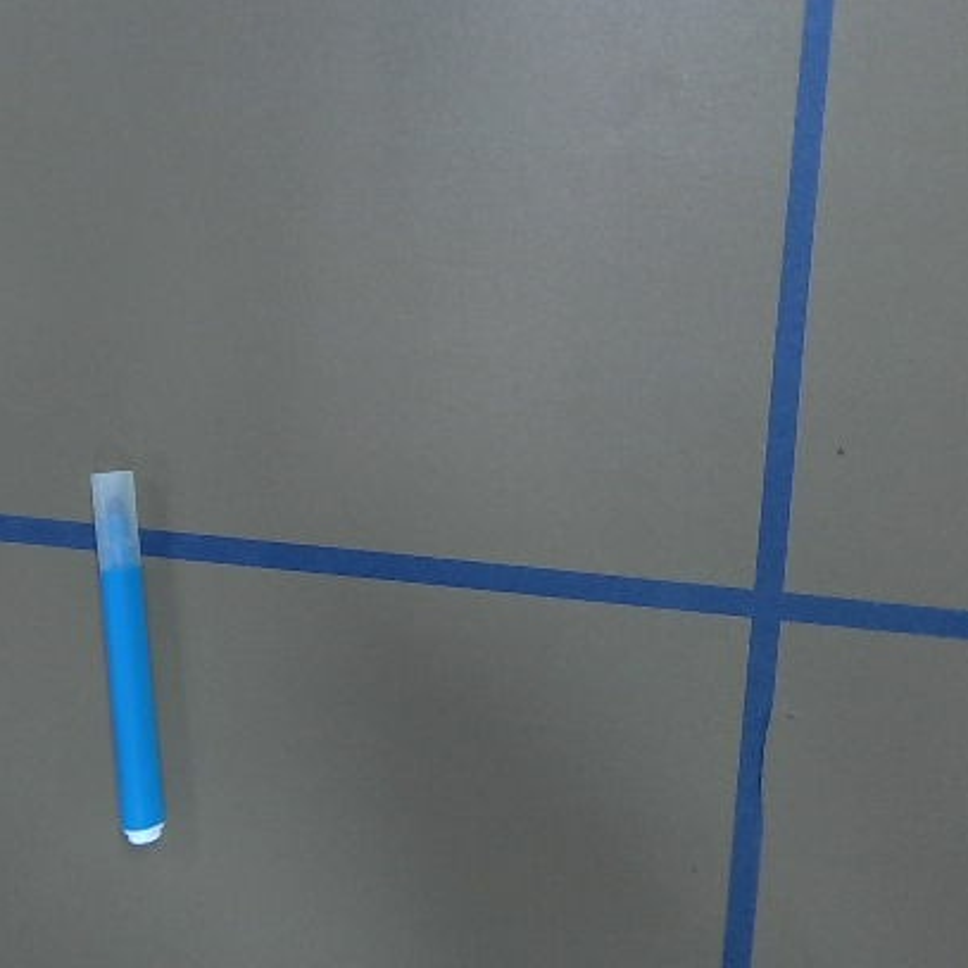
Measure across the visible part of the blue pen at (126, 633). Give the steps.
Actual span: about 13.2 cm
Opposite edges: (112, 474), (145, 844)
Span in pixels = sqrt((145 - 112)^2 + (844 - 474)^2) = 371 px
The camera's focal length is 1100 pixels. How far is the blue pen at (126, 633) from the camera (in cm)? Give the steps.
Depth = focal length * actual span / span in pixels = 1100 * 13.2 / 371 = 39.1 cm
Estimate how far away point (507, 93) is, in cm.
40.6
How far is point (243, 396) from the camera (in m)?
0.41
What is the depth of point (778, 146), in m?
0.40
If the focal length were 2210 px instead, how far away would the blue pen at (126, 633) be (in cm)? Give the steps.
Depth = focal length * actual span / span in pixels = 2210 * 13.2 / 371 = 78.6 cm
